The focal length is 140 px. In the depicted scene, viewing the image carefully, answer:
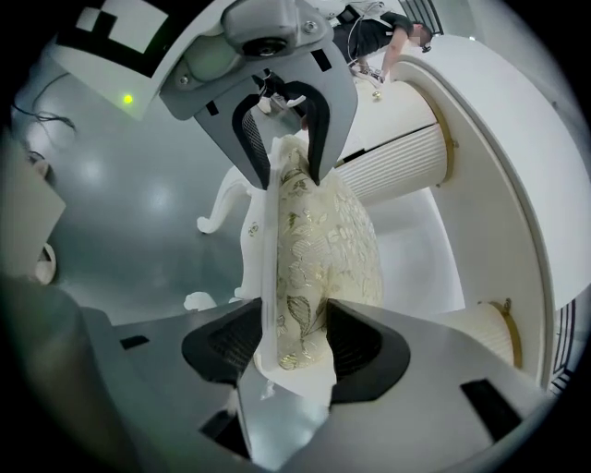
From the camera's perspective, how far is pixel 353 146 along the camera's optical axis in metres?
0.337

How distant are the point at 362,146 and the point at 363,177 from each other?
9.3cm

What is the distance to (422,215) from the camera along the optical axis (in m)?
0.585

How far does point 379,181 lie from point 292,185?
1.273ft

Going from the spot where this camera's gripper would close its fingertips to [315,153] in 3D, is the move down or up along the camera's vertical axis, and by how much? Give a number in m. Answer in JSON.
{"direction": "up", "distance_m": 0.118}

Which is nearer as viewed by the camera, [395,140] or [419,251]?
[395,140]

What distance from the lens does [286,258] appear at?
95 millimetres

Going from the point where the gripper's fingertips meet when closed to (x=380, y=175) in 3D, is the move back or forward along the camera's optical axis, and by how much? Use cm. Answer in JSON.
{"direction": "forward", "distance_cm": 25.4}

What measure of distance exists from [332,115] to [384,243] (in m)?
0.789

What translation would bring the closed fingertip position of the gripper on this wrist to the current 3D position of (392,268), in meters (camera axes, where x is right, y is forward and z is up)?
(0.512, 0.522, -0.119)

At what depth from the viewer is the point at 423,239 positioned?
56.4 cm

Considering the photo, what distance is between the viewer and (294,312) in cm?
8.5

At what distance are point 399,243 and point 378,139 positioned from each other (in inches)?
22.11

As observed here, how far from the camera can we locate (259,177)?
116mm

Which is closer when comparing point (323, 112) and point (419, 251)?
point (323, 112)

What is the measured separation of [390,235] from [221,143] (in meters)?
0.835

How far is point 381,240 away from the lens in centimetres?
71.0

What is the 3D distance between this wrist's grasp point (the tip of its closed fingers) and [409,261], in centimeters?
75.8

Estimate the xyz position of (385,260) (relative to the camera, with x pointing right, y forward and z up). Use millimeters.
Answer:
(482, 668, -133)

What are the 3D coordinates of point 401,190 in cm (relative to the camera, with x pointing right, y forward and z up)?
(35.9, 39.6, 15.2)

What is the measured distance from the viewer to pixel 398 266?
2.012ft

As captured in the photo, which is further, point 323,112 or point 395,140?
point 395,140

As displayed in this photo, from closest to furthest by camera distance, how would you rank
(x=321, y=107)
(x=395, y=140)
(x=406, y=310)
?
(x=321, y=107) → (x=395, y=140) → (x=406, y=310)

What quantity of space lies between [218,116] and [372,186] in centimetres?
44.7

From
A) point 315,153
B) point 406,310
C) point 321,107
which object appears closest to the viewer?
point 321,107

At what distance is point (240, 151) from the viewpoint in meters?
0.091

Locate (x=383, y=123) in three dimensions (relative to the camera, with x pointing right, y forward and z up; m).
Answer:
(0.236, 0.276, 0.301)
